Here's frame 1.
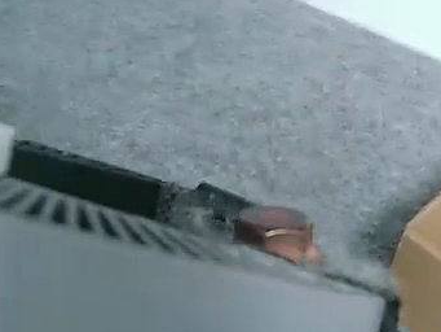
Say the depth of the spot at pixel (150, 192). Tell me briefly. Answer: 13.1 cm or so.
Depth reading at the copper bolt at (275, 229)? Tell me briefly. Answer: About 10.9 cm.
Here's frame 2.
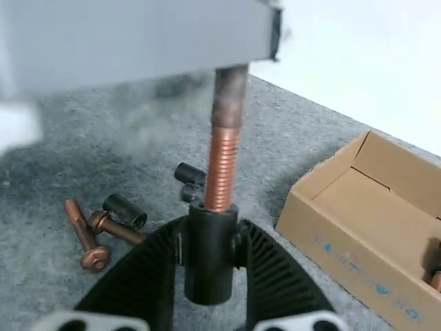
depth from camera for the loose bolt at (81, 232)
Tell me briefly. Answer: Estimated at 24.1 cm.
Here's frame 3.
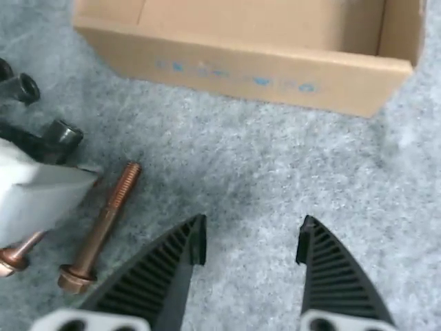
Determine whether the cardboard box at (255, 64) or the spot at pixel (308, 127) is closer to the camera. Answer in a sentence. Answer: The cardboard box at (255, 64) is in front.
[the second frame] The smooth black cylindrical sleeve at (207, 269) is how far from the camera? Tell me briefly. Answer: Roughly 11.6 cm.
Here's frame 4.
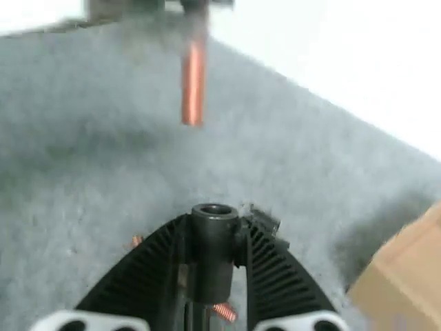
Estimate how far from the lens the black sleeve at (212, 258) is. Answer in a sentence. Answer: I'd say 10.9 cm.
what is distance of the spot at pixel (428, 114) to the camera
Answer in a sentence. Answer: The depth is 39.8 cm.
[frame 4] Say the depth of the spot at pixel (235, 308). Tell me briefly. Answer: 22.7 cm or so.
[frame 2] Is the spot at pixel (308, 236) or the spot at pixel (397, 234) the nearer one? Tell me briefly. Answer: Closer: the spot at pixel (308, 236)
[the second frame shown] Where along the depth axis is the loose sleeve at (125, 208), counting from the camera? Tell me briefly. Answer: Roughly 25.4 cm.
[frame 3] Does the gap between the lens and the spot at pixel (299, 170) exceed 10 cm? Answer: Yes.
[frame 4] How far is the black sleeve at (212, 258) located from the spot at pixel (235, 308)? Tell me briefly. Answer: Somewhere around 13.8 cm.
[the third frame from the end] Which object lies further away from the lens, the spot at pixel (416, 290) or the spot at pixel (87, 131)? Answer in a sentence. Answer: It would be the spot at pixel (87, 131).
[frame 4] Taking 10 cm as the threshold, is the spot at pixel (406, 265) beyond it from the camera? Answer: Yes.
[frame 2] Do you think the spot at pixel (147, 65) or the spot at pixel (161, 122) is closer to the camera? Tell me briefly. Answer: Should be the spot at pixel (147, 65).
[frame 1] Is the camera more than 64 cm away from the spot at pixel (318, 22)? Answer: No.
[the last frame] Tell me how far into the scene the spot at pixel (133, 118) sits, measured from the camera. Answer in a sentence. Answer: The camera is 37.5 cm from the spot at pixel (133, 118).
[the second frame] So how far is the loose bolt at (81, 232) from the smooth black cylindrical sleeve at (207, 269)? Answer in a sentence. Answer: It comes to 16.4 cm.
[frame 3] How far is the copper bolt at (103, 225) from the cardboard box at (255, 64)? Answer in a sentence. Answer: It comes to 11.5 cm.
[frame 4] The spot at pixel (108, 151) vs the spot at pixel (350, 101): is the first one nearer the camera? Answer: Yes.
